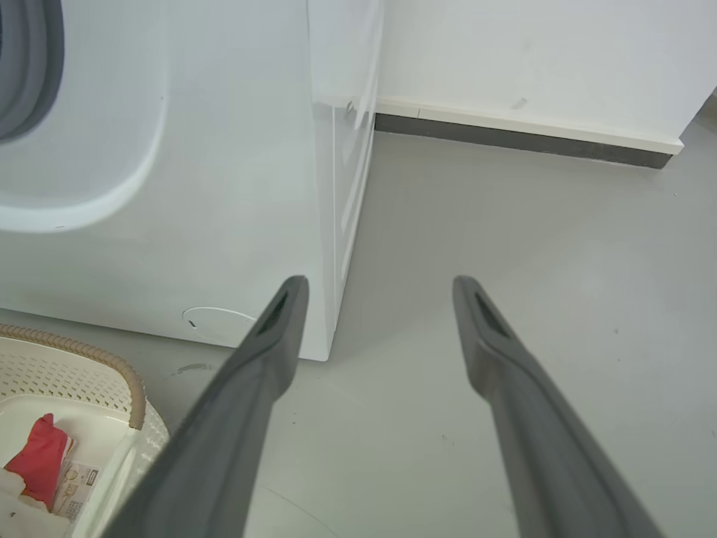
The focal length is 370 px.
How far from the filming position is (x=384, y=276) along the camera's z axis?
605 millimetres

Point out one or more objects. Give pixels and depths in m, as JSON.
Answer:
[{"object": "printed card", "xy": [78, 485], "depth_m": 0.406}]

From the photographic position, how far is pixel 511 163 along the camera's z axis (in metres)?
0.797

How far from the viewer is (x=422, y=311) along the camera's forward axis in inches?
22.29

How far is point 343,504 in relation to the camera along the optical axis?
1.349ft

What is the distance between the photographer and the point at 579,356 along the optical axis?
1.714 feet

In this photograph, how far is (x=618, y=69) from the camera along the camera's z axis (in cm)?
65.2

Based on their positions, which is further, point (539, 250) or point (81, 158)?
point (539, 250)

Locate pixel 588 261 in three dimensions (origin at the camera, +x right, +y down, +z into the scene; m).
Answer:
(0.411, -0.013, 0.633)

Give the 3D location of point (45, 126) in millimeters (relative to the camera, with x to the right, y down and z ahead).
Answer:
(-224, -102, 261)

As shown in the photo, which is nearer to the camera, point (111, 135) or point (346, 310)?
point (111, 135)

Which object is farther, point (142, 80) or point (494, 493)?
point (494, 493)

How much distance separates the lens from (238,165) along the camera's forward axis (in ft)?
0.778

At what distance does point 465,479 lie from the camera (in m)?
0.427

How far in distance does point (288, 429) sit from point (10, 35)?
1.424 ft

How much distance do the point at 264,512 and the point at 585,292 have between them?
56.6 centimetres

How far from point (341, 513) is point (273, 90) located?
42.4 centimetres

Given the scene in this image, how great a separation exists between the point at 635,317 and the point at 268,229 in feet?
1.955
